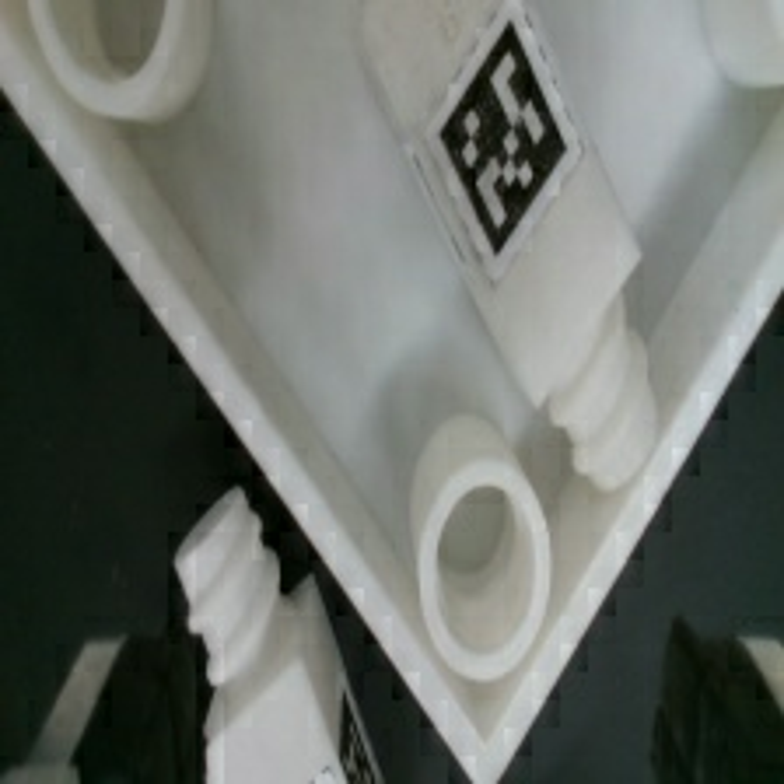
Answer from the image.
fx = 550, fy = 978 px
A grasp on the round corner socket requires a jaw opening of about 1.3 inches.
